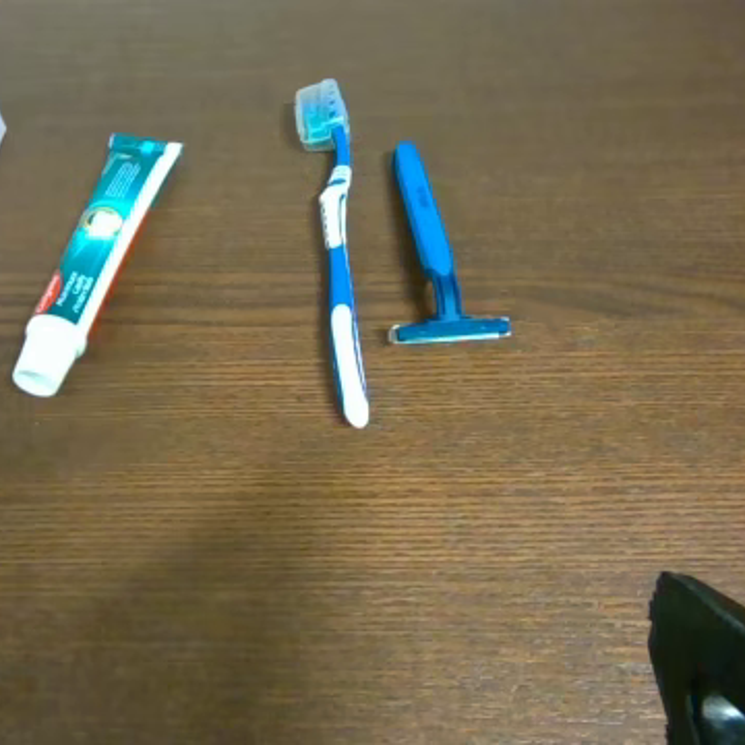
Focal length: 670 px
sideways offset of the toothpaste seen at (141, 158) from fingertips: Left by 7 cm
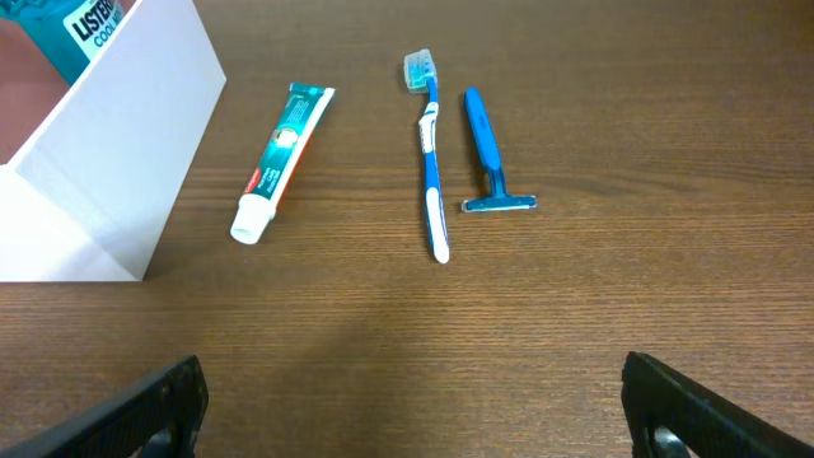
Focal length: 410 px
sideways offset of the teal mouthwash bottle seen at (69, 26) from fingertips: Left by 18 cm
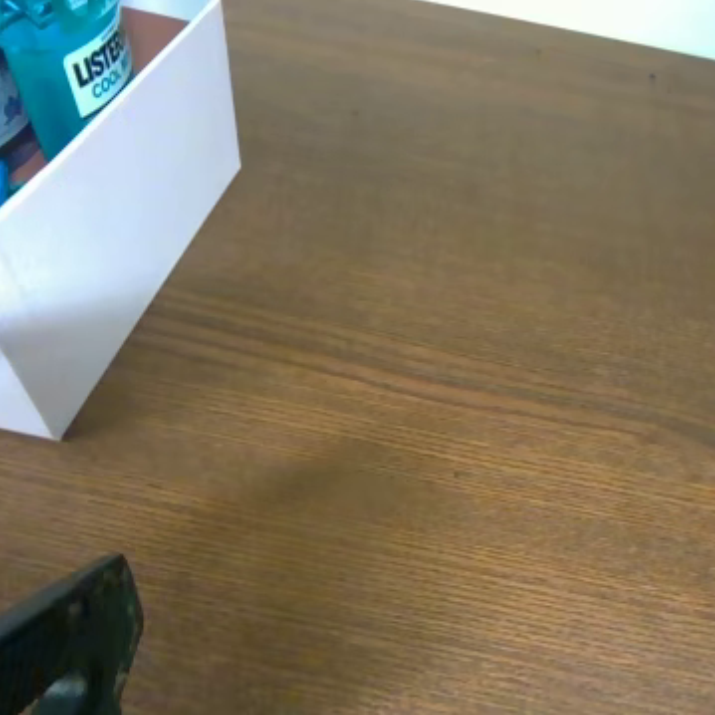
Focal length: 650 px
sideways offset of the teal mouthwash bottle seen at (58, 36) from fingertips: Left by 14 cm
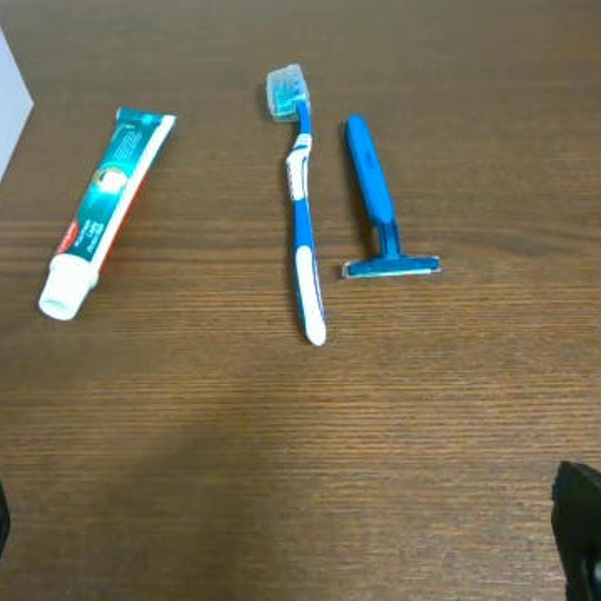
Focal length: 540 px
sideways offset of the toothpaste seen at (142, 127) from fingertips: Left by 7 cm
